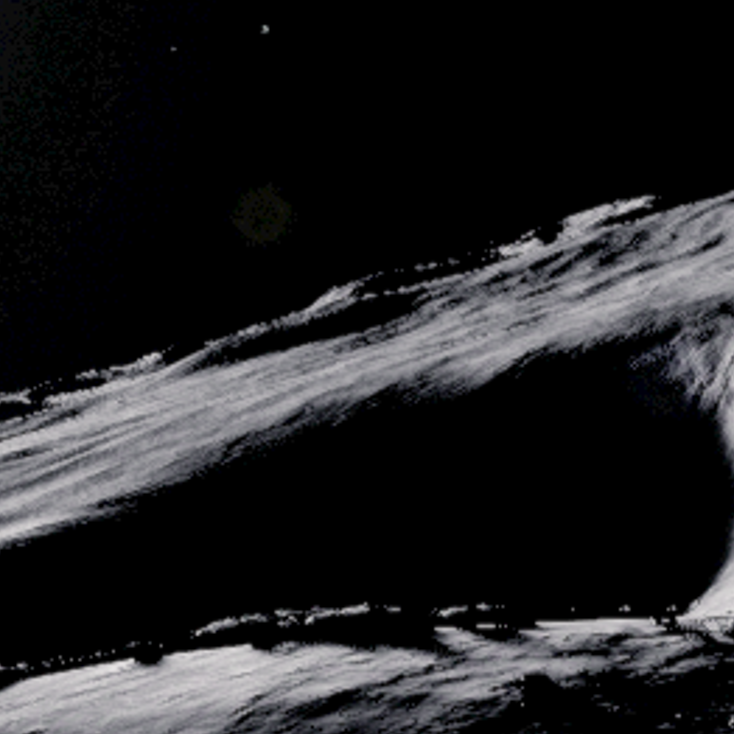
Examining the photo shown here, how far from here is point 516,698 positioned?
51.9 feet

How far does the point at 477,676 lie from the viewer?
56.1 ft

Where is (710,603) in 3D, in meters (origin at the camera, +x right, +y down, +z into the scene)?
(23.28, 15.68, 60.18)

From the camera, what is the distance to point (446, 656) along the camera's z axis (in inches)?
724

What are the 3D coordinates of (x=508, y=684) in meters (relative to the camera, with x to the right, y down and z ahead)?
(2.62, 5.63, 16.52)

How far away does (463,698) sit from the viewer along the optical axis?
16.1m

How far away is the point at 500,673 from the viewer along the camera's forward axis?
17153mm

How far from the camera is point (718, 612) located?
5794 cm

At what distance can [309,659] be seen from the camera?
19245 mm

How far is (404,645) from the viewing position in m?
19.4

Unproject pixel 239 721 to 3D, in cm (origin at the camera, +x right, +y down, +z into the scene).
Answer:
(-211, 605, 1641)

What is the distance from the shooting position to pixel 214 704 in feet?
57.1
